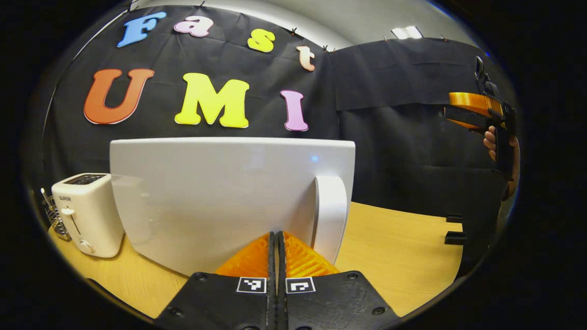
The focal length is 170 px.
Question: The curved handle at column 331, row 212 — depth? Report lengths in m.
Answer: 0.12

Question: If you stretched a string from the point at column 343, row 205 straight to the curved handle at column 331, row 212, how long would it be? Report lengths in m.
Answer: 0.01

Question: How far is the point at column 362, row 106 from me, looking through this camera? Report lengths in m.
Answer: 1.06

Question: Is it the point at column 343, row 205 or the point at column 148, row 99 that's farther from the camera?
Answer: point at column 148, row 99

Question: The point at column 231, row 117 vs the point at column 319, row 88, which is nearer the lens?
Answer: point at column 231, row 117

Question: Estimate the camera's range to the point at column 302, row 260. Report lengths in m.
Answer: 0.09

